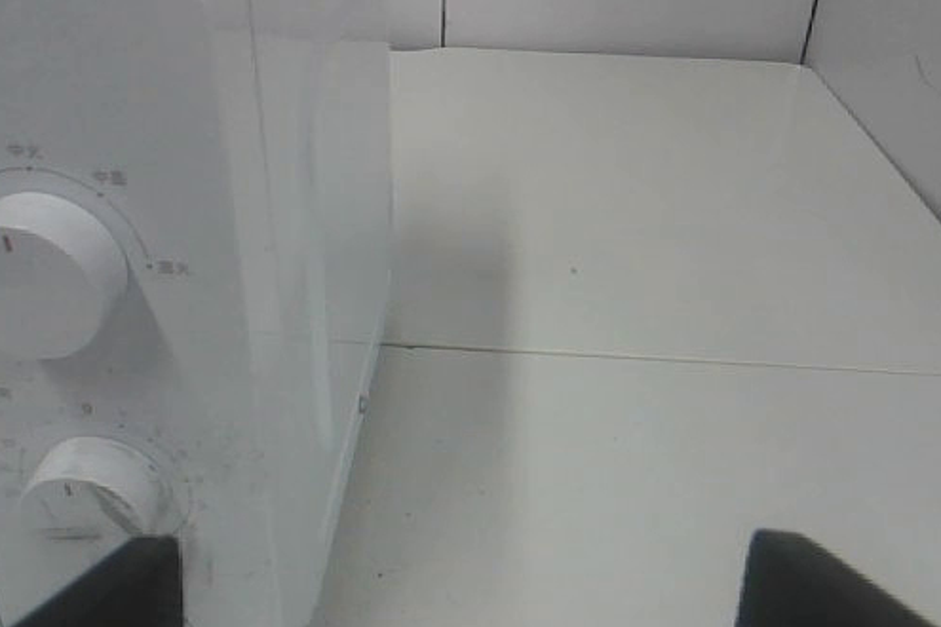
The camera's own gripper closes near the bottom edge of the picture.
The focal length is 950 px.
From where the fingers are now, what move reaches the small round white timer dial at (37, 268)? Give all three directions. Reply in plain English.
95 mm left, 13 mm up and 112 mm forward from the fingertips.
